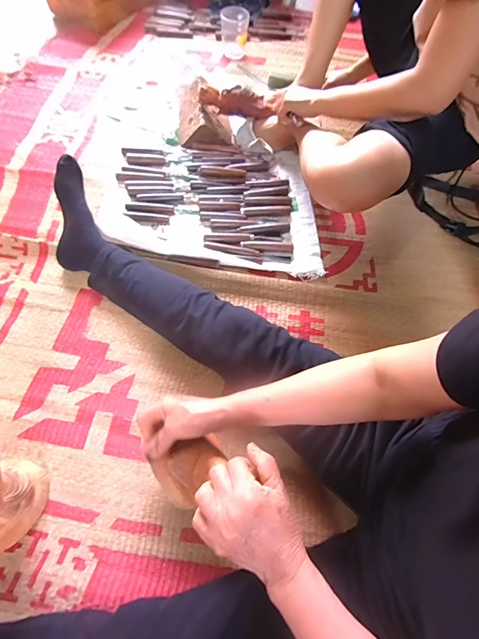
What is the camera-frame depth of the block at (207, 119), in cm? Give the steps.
Opposite edges: (201, 76), (201, 146)
Actual size across the line of sight ≈ 18.5 cm
Size in the image = 146 − 76 = 70 px
Focal length ≈ 330 px
Distance = focal length × actual size ÷ size in the image = 330 × 18.5 ÷ 70 = 87.2 cm
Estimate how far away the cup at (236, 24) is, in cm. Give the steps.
Opposite edges: (240, 6), (240, 46)
Actual size across the line of sight ≈ 12.5 cm
Size in the image = 46 − 6 = 40 px
Distance = focal length × actual size ÷ size in the image = 330 × 12.5 ÷ 40 = 103.1 cm
